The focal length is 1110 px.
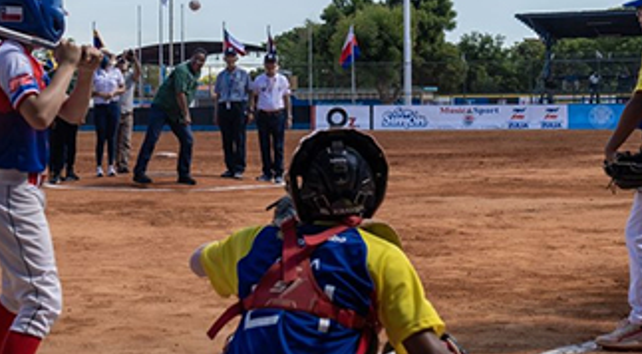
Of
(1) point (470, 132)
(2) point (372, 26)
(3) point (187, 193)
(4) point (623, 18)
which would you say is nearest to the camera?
(3) point (187, 193)

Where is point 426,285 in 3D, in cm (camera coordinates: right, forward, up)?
(81, 874, -84)

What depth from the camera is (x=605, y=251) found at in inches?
414

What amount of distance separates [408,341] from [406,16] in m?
46.2

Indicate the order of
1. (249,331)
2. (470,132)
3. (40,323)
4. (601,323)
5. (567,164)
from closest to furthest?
(249,331) → (40,323) → (601,323) → (567,164) → (470,132)

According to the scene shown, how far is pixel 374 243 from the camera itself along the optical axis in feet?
11.4

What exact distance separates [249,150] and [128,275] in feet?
63.7

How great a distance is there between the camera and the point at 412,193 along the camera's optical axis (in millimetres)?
16308

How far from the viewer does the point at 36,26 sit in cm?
482

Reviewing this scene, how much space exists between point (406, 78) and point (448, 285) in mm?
39715

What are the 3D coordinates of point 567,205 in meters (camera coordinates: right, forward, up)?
(3.11, 14.56, -0.36)

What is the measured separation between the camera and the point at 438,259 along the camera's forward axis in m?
10.1

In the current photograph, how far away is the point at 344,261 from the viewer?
3.40m

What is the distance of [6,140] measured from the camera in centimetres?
463

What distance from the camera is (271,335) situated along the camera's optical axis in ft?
11.2

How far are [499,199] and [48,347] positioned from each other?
388 inches

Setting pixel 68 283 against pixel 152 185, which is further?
pixel 152 185

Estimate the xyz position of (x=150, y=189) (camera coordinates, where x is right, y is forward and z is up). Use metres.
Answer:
(-2.56, 16.44, -0.20)

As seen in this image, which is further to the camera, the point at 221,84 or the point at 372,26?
the point at 372,26

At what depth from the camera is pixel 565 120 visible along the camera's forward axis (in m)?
41.3

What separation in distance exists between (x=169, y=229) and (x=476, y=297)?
4.68 m

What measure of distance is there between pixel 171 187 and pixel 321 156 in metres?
13.4

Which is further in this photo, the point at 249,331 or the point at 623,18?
the point at 623,18
